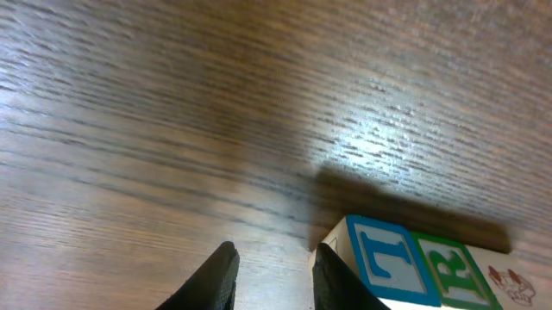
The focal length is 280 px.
How far must the end effector travel sideways and vertically to aim directly at the blocks at (431, 271)?
Answer:
It needs 5 cm to the right and 1 cm down.
fingertips to the end cube at (390, 257) under 8 cm?
Answer:
Yes
